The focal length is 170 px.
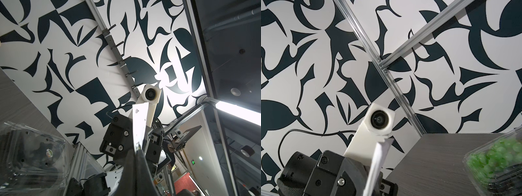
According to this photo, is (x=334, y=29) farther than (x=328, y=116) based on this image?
Yes

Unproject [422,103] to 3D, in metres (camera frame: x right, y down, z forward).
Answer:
(0.139, 0.028, 0.873)

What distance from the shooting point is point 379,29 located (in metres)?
0.80

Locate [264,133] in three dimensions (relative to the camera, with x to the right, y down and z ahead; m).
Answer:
(-0.492, 0.128, 0.587)

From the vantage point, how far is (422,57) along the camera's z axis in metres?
0.73

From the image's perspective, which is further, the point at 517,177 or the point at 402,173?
the point at 402,173

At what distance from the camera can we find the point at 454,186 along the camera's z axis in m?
0.53

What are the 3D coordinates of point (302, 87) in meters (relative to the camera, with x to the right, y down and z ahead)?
(-0.382, -0.044, 0.694)

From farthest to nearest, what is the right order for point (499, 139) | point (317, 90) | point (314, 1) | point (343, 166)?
point (314, 1) > point (317, 90) > point (499, 139) > point (343, 166)

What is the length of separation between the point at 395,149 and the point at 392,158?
44 mm

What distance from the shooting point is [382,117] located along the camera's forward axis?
203 mm

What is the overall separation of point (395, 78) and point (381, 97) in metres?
0.12

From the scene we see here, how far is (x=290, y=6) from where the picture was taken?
2.379 ft

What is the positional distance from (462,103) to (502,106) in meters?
0.13

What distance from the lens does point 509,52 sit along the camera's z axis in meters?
0.54

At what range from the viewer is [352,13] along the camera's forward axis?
2.788ft

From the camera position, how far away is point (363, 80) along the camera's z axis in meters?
0.86

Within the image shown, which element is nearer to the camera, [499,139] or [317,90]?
[499,139]

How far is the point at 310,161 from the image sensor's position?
0.24 m

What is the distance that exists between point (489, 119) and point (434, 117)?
23.7 centimetres

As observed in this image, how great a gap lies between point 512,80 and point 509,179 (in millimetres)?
284

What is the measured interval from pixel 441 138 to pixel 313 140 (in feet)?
1.83

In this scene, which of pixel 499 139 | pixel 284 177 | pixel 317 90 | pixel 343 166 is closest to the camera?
pixel 343 166
